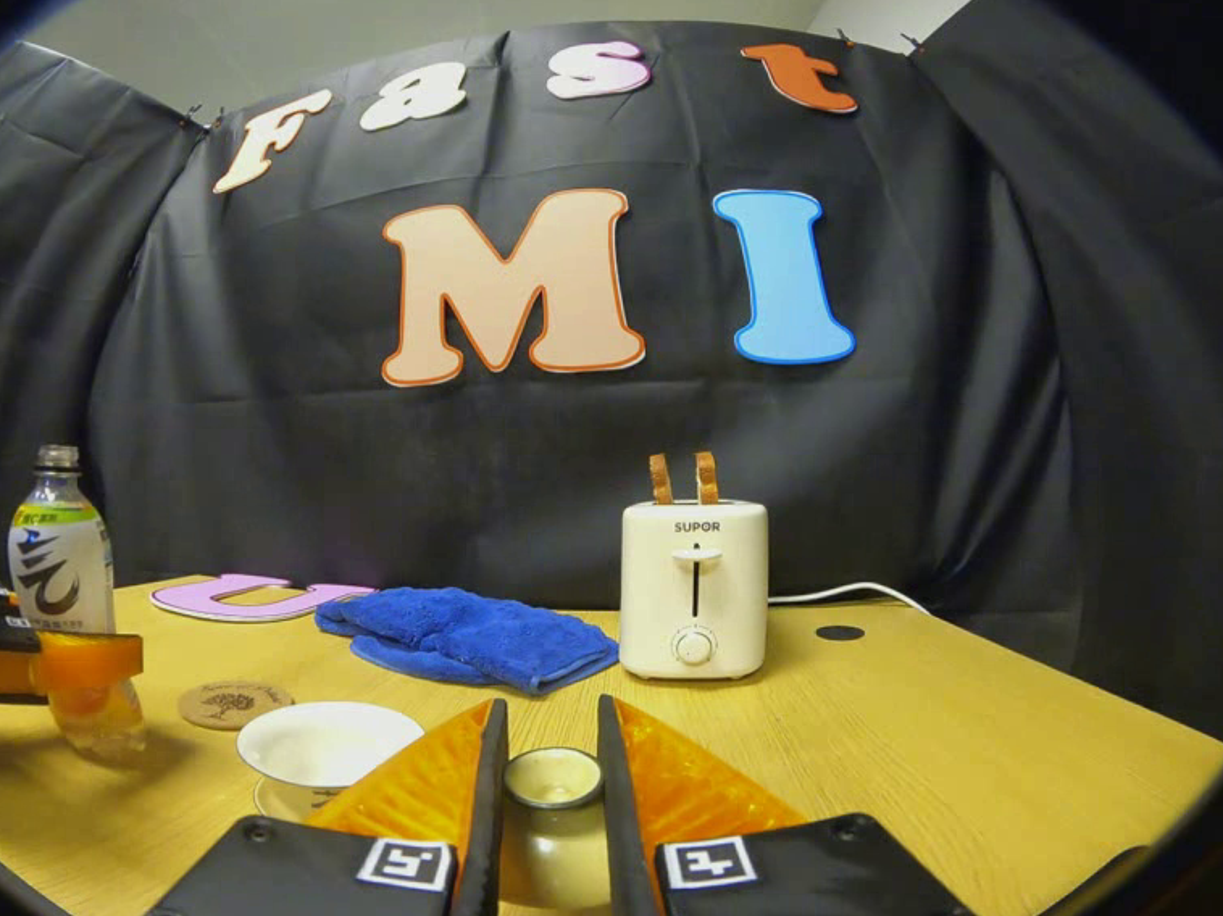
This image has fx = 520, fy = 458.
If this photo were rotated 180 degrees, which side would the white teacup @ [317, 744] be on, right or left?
Right

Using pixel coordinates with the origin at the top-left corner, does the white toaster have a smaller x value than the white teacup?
No

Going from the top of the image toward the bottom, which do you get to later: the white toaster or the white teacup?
The white teacup

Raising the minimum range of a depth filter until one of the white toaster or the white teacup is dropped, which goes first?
The white teacup

